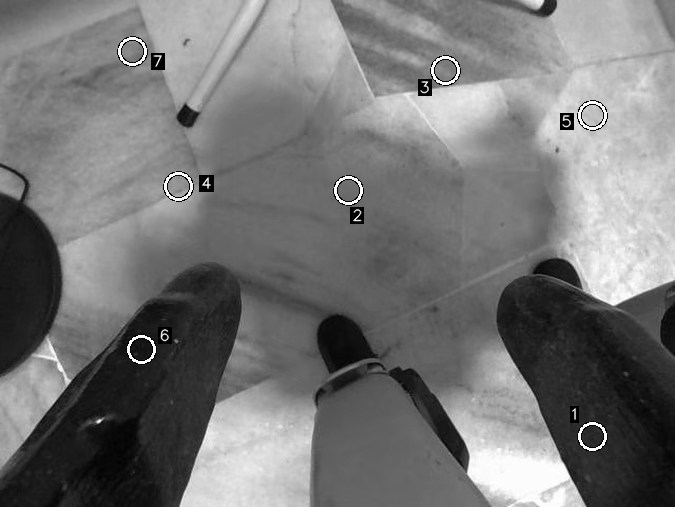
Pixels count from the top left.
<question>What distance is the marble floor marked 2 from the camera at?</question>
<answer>64.5 centimeters.</answer>
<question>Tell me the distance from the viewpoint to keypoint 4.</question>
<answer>63.9 centimeters.</answer>
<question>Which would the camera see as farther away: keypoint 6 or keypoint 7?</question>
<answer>Keypoint 7.</answer>
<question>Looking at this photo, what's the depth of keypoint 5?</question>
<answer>66.9 centimeters.</answer>
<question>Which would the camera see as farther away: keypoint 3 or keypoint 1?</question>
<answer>Keypoint 3.</answer>
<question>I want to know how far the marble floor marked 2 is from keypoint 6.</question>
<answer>59.3 centimeters.</answer>
